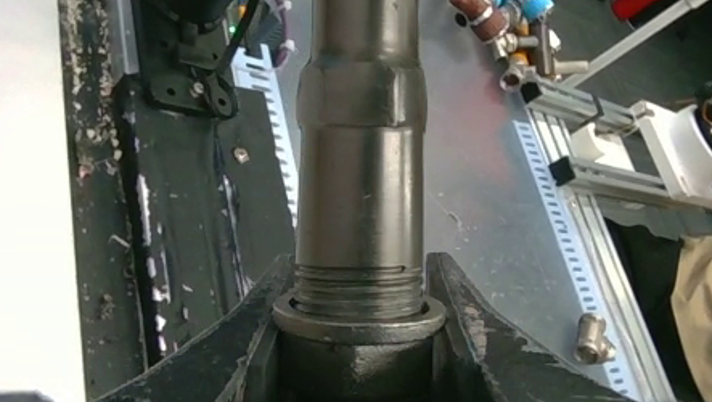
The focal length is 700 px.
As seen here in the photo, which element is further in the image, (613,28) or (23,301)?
(613,28)

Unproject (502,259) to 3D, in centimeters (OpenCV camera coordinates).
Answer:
(13.8, 5.5, 65.3)

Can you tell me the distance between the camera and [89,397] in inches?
14.48

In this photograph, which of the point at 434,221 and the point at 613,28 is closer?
the point at 434,221

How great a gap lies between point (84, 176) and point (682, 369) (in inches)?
31.92

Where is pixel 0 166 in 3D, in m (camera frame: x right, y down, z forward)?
(-0.195, -0.019, 0.384)

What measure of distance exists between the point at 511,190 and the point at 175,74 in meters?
0.38

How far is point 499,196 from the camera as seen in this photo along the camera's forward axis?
69.6 cm

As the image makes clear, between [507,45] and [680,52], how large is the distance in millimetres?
4113

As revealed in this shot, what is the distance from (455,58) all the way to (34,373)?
55.4 cm

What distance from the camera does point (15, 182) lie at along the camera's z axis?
1.264 ft

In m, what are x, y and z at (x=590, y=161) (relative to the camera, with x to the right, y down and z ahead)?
(0.282, -0.048, 0.827)

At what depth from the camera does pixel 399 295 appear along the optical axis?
104 mm

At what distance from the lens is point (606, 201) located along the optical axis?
876 mm

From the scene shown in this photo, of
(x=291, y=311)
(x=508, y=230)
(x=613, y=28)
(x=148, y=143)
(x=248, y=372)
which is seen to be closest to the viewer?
(x=248, y=372)

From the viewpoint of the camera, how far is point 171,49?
48.7 cm

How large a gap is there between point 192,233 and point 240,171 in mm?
66

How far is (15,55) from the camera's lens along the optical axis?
42.0 cm

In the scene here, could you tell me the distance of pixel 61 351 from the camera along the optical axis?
1.186 ft

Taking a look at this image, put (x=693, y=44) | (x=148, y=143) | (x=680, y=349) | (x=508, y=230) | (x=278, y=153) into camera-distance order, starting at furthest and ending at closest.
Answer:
1. (x=693, y=44)
2. (x=680, y=349)
3. (x=508, y=230)
4. (x=278, y=153)
5. (x=148, y=143)

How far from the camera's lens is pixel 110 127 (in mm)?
455

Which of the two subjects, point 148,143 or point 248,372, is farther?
point 148,143
